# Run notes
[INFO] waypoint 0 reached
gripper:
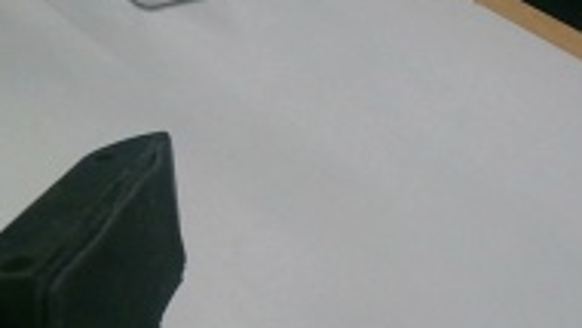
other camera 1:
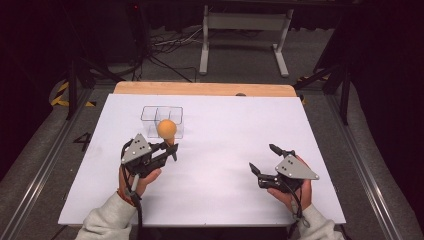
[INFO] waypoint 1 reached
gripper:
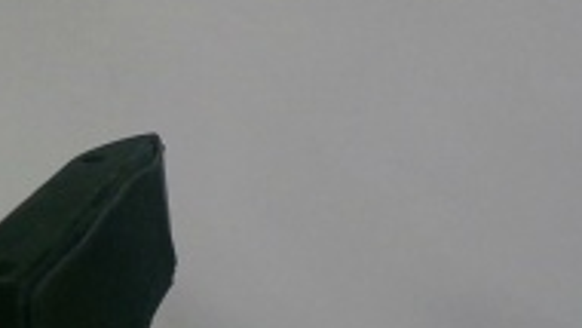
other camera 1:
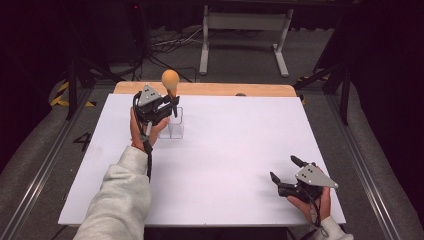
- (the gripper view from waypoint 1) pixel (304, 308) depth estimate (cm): 16.3
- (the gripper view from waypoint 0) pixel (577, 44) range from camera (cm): 48.3
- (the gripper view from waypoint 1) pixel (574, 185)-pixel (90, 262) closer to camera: pixel (90, 262)
